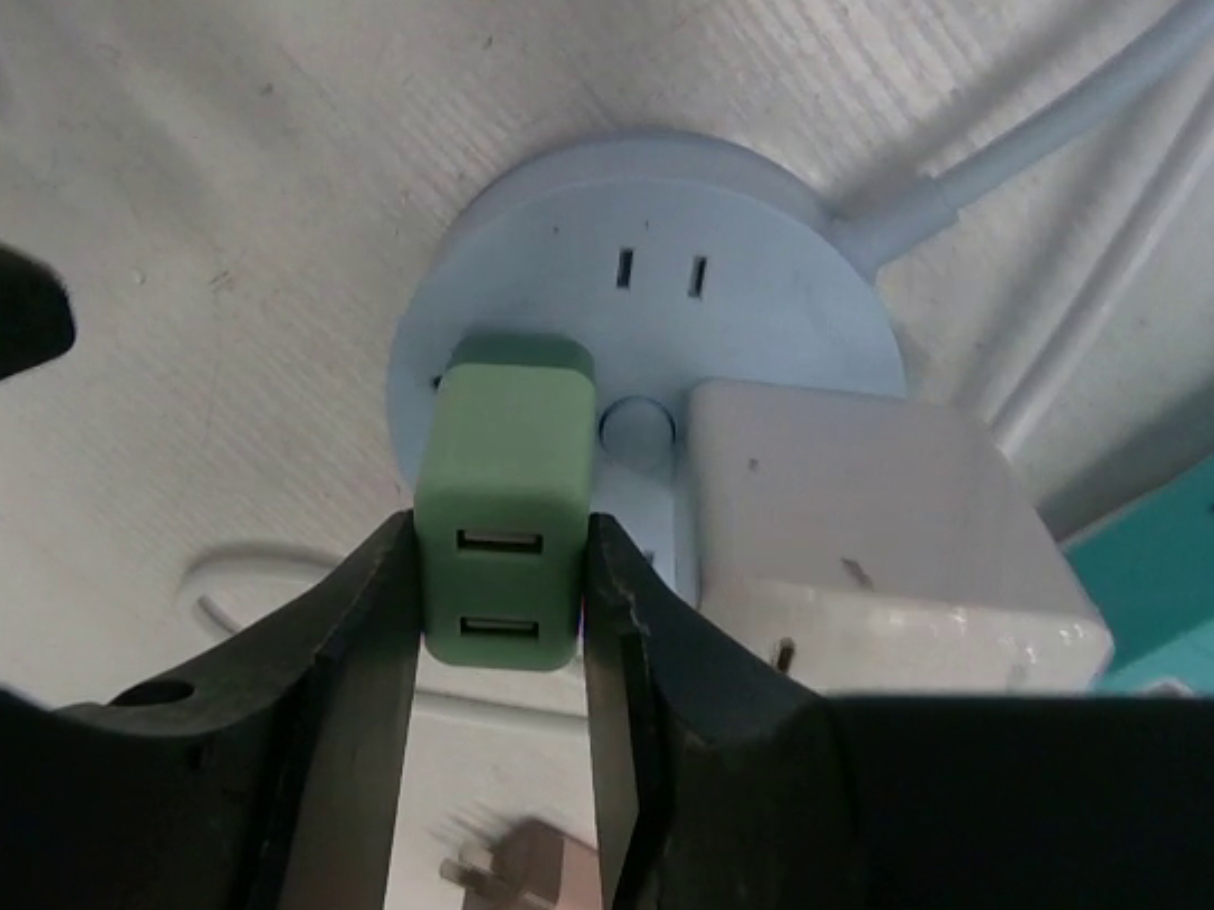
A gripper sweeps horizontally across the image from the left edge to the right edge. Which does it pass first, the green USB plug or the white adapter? The green USB plug
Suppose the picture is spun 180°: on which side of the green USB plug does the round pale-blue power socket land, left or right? Left
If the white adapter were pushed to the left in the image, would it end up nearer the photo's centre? Yes
